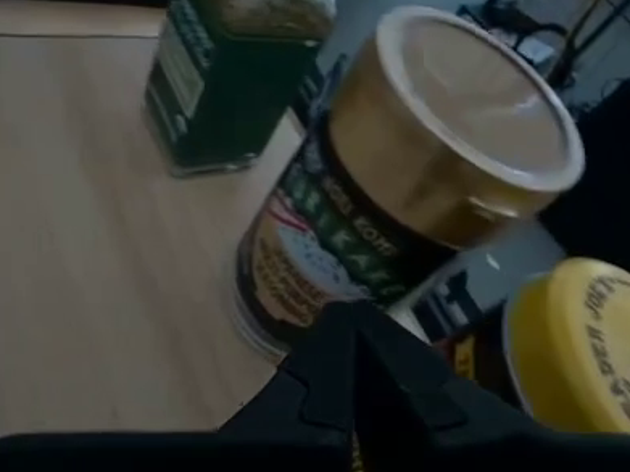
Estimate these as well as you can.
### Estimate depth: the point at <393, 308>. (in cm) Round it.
approximately 15 cm

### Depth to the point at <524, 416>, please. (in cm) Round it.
approximately 6 cm

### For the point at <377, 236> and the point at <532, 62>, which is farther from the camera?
the point at <532, 62>

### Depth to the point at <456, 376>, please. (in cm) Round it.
approximately 7 cm

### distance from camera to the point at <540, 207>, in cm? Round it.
approximately 12 cm

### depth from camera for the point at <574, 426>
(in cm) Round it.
approximately 9 cm

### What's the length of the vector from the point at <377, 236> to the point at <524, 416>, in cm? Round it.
approximately 7 cm

